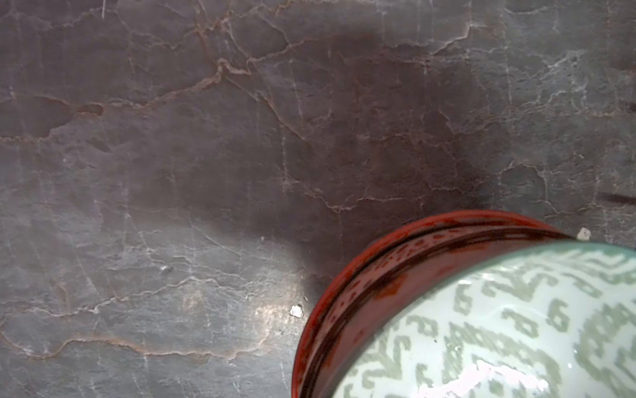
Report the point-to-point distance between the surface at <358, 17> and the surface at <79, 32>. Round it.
0.12 m
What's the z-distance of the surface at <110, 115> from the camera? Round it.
0.15 m
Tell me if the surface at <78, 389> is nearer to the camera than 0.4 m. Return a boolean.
true
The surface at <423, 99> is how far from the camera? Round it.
0.16 m
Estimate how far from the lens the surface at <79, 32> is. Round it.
0.15 m
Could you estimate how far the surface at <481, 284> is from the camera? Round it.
0.12 m
